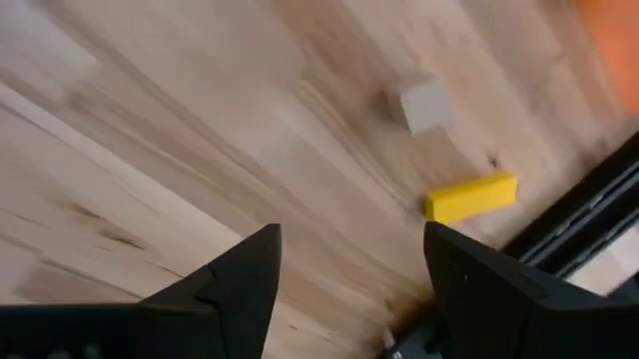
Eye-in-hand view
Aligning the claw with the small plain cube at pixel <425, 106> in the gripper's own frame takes 54 millimeters right and 27 millimeters up.
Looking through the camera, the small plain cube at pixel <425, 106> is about 209 millimeters away.
